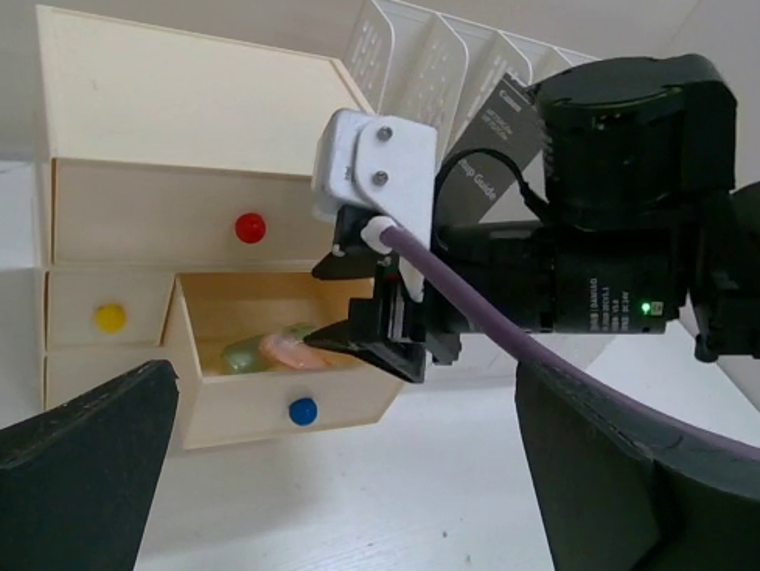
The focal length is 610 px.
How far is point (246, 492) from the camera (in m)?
0.474
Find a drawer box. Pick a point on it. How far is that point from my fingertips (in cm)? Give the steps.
Where the fingertips would meet: at (341, 372), depth ~ 14.9 cm
Drawer box: at (97, 308), depth ~ 38.9 cm
Forward = object depth - fingertip depth = 38.9 - 14.9 = 24.0 cm
Right of the fingertips ~ -16.6 cm
Down from the fingertips ~ -1.4 cm
Total distance = sqrt(forward**2 + right**2 + down**2) = sqrt(24.0**2 + (-16.6)**2 + (-1.4)**2) = 29.2 cm
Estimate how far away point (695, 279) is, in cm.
26.2
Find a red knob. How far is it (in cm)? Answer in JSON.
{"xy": [252, 227], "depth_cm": 37.8}
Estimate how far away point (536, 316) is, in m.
0.283
